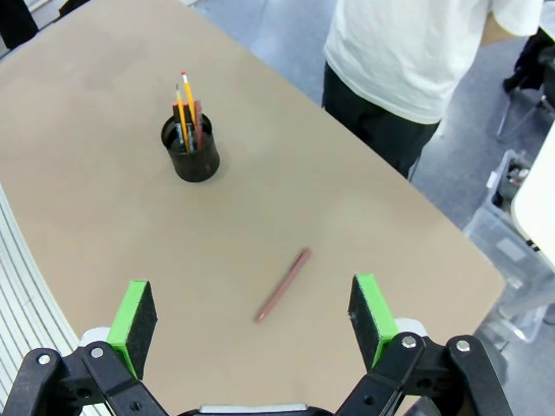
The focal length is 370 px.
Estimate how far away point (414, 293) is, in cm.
52.6
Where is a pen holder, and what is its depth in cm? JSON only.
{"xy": [192, 155], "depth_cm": 56.2}
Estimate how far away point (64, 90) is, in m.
0.764
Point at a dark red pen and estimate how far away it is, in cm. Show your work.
Pixel: (283, 284)
Edges: (257, 322), (308, 249)
Apparent size = sqrt((308 - 257)**2 + (322 - 249)**2) = 89 px
Physical size ~ 13.8 cm
Depth = focal length * physical size / apparent size = 370 * 13.8 / 89 = 57.4 cm
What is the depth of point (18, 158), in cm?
68.7
